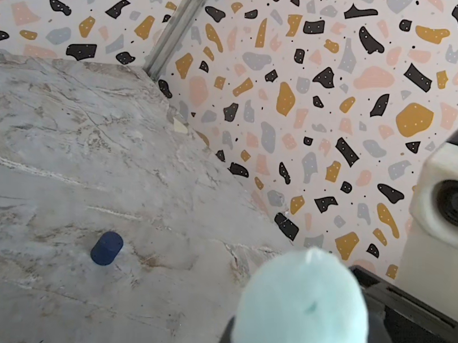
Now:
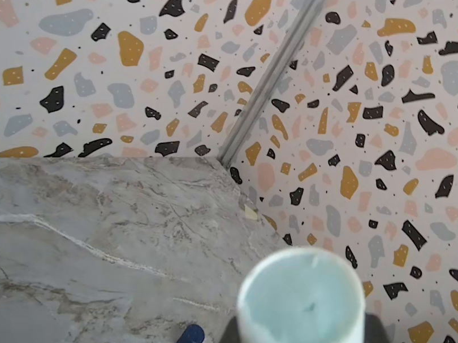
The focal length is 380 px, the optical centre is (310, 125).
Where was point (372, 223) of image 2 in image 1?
[307, 140]
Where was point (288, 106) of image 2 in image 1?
[223, 16]
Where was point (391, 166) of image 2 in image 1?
[329, 83]
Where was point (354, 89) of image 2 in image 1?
[295, 1]
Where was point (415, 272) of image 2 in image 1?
[345, 187]
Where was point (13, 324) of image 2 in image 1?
out of view
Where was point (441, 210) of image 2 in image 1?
[375, 128]
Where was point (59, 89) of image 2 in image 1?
out of view
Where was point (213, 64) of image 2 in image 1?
out of view
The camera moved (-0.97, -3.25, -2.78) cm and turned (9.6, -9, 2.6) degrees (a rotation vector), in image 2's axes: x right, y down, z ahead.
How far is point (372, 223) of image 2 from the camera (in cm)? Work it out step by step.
Match in image 1: (307, 140)
Lens distortion: small, but non-square pixels can throw off triangulation
Depth ≈ 75.7 cm
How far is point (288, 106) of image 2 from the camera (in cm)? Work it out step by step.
Match in image 1: (223, 16)
Lens distortion: small, but non-square pixels can throw off triangulation
Depth ≈ 86.3 cm
